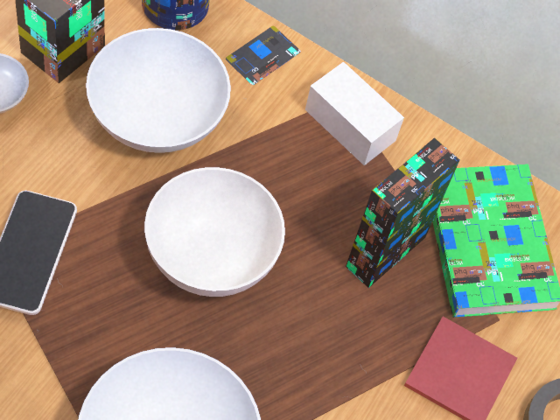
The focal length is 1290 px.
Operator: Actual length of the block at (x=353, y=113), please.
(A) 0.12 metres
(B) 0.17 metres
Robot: (A) 0.12 metres
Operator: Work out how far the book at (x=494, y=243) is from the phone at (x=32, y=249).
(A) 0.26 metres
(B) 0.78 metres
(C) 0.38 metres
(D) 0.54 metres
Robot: (D) 0.54 metres
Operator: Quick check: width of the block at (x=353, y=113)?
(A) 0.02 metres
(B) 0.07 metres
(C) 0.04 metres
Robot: (B) 0.07 metres
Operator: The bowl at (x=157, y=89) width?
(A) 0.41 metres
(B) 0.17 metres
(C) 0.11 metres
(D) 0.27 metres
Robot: (B) 0.17 metres
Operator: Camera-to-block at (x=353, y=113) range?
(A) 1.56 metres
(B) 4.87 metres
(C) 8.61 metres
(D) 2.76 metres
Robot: (A) 1.56 metres
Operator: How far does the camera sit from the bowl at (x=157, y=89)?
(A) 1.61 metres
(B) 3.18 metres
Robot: (A) 1.61 metres
